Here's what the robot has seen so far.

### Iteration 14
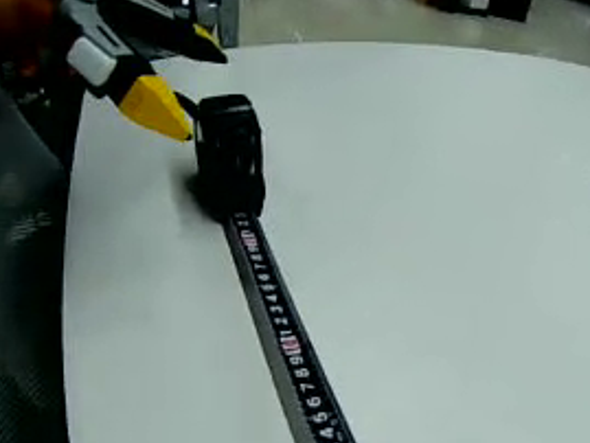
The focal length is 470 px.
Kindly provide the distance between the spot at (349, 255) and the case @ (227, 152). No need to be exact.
approximately 120 millimetres
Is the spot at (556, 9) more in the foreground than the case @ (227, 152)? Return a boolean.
false

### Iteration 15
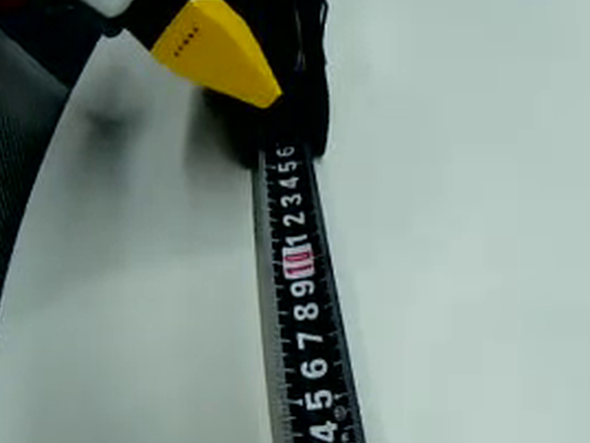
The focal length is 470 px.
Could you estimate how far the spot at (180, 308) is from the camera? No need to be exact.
approximately 171 millimetres
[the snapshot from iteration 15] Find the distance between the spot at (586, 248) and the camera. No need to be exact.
approximately 165 millimetres
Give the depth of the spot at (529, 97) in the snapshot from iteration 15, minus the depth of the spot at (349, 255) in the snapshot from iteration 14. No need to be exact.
-112 millimetres
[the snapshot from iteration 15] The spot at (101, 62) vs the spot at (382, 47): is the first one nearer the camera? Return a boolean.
false
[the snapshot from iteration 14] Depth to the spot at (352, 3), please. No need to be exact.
approximately 3977 millimetres
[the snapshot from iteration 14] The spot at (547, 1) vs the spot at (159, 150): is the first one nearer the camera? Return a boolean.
false
